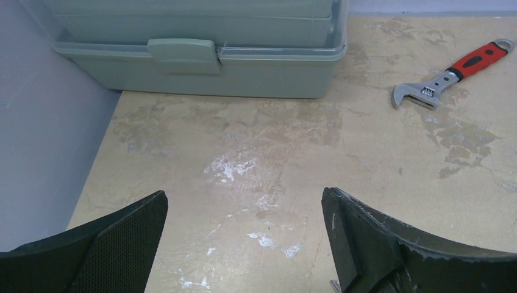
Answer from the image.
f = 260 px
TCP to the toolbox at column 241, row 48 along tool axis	0.25 metres
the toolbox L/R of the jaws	left
